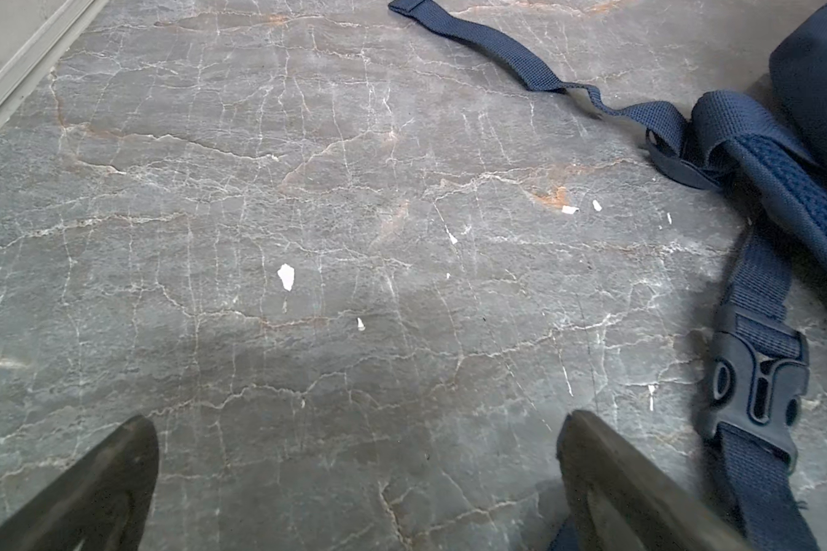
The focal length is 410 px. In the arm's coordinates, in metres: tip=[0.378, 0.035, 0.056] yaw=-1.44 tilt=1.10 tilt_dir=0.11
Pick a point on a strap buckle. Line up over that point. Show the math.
Strap buckle: at (754, 379)
Where the gripper would land: (348, 476)
Offset right in the image ≈ 0.136 m
Offset up in the image ≈ 0.024 m
Image right, in the arm's axes = (cos(yaw), sin(yaw)) = (cos(-1.44), sin(-1.44)) = (0.130, -0.991)
Image up, in the arm's axes = (-sin(yaw), cos(yaw)) = (0.991, 0.130)
Move = offset right * image right + offset up * image up = 0.136 * (0.130, -0.991) + 0.024 * (0.991, 0.130) = (0.041, -0.132) m
Target = tip + move = (0.378, 0.035) + (0.041, -0.132) = (0.419, -0.097) m
Distance to move = sqrt(0.041^2 + (-0.132)^2) = 0.138 m
Lined up before the move (within 0.02 m)? 0.138 >= 0.02, so no
